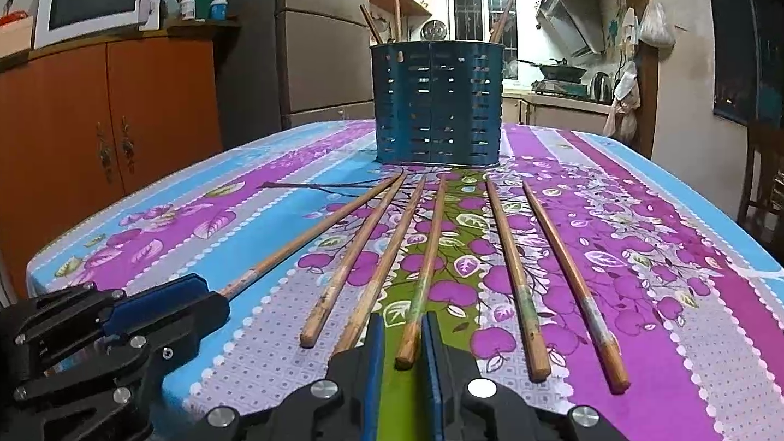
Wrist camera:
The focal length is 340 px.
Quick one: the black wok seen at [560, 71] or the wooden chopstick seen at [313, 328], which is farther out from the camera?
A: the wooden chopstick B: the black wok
B
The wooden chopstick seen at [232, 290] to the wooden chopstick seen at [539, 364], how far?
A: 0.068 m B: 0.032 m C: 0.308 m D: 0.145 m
D
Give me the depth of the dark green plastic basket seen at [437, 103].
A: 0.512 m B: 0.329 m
B
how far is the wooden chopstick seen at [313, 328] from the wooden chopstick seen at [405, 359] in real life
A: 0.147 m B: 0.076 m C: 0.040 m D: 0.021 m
C
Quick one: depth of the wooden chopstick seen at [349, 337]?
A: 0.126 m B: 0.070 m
A
